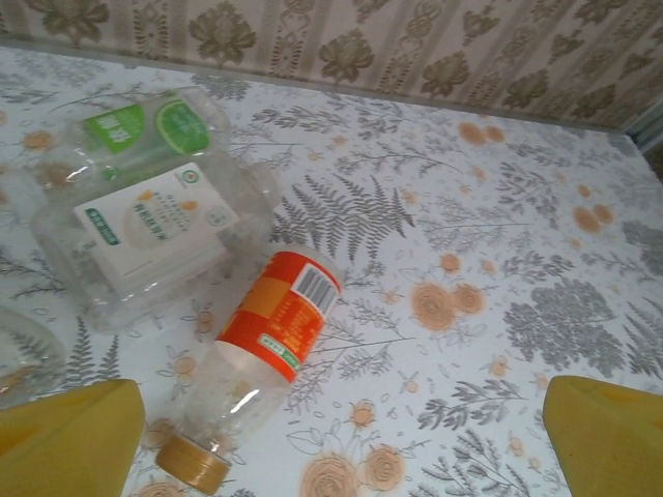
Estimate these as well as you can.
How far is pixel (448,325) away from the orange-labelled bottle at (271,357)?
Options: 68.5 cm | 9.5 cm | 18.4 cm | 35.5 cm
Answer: 18.4 cm
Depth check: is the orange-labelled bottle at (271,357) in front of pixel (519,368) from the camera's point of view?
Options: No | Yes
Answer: Yes
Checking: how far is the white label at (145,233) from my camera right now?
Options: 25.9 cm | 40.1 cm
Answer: 25.9 cm
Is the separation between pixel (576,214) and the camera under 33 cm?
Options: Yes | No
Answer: No
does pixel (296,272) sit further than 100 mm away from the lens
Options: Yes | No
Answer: Yes
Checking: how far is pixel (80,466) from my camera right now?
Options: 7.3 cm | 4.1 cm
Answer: 7.3 cm
